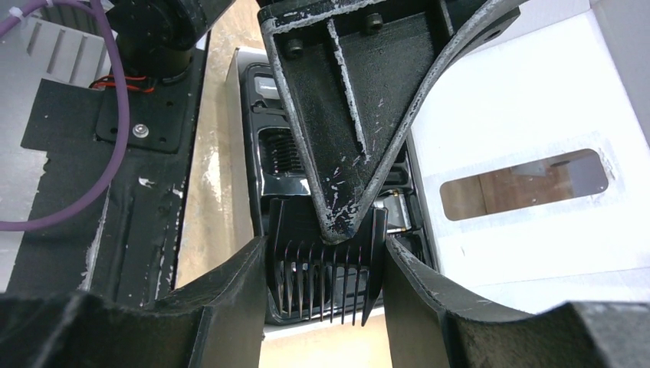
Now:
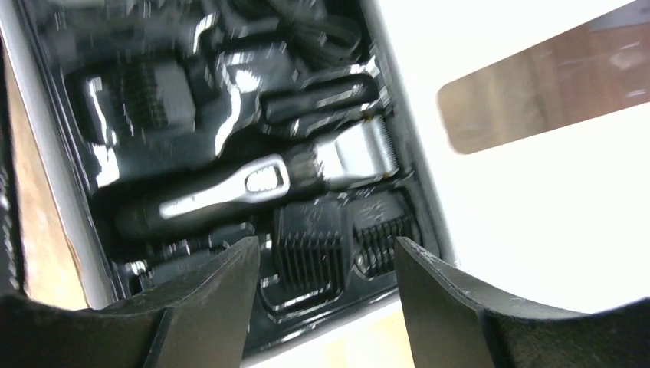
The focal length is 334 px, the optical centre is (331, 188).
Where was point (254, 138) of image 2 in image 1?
hidden
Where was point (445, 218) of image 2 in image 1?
[437, 257]
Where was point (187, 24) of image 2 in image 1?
hidden
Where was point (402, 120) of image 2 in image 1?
[419, 199]
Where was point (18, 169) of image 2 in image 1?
[191, 175]
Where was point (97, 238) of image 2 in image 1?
[259, 221]
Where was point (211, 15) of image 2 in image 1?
hidden
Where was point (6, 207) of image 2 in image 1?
[179, 197]
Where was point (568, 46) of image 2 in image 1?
[505, 175]
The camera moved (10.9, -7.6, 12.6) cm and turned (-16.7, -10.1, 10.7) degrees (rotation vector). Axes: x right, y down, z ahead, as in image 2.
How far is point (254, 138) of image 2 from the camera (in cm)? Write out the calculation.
In image 1: hidden, so can't triangulate
Depth by eye ≈ 20.6 cm
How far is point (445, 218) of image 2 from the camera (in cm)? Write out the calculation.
In image 1: (437, 257)
Lens distortion: small
Without the rotation = (437, 257) rotated by (16.7, 10.1, -10.7) degrees = (508, 132)
Disparity in y = 132 − 218 = -86 px
Pixels from centre = 132 − 188 = -56 px
Depth = (focal length × move down − pixels from centre × move ahead) ÷ disparity = (334 × (-7.6) − (-56) × 12.6) ÷ (-86) = (-2538.4 − (-705.6)) ÷ (-86) = -1832.8 ÷ (-86) = 21.3 cm
